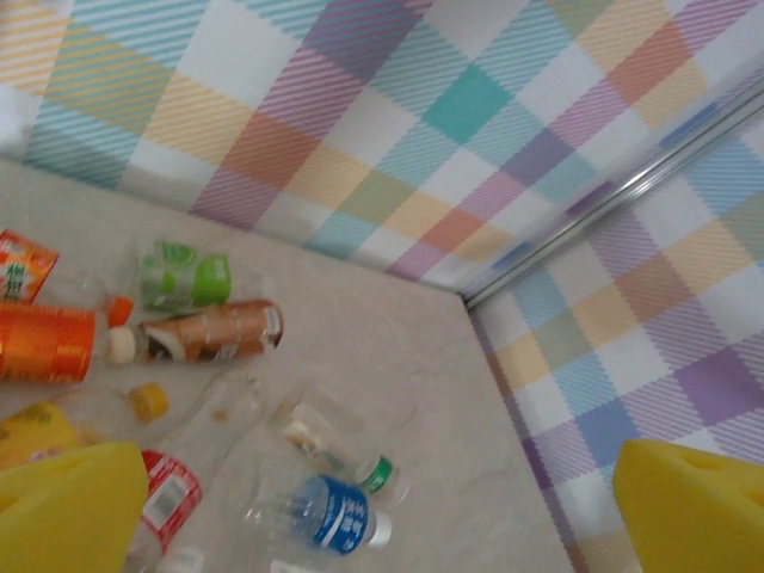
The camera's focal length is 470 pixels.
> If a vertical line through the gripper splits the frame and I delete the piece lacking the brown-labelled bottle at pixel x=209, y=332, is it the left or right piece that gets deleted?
right
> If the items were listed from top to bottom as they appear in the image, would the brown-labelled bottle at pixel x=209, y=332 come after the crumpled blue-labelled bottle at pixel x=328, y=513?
no
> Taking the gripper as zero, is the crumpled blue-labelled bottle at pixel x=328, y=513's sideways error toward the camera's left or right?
left
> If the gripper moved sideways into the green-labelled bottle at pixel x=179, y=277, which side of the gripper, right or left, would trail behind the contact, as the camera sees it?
right
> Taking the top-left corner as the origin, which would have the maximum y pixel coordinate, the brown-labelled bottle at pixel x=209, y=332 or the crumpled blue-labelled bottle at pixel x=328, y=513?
the crumpled blue-labelled bottle
